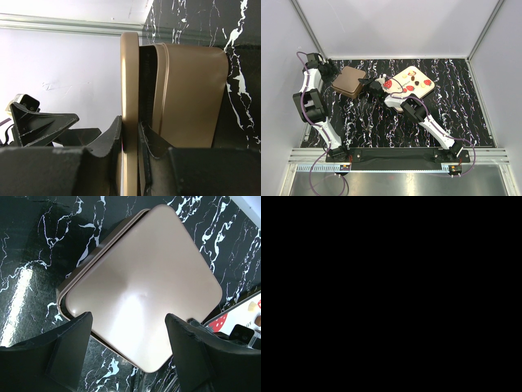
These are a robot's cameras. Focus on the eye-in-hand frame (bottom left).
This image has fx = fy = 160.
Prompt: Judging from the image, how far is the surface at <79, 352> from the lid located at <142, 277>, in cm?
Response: 12.5 cm

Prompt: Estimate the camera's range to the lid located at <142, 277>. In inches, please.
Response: 8.2 in

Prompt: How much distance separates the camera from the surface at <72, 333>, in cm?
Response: 9.9 cm

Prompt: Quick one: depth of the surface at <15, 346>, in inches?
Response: 2.6 in

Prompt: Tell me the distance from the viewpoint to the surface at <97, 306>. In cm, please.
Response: 19.2 cm

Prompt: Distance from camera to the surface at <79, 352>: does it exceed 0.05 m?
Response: yes

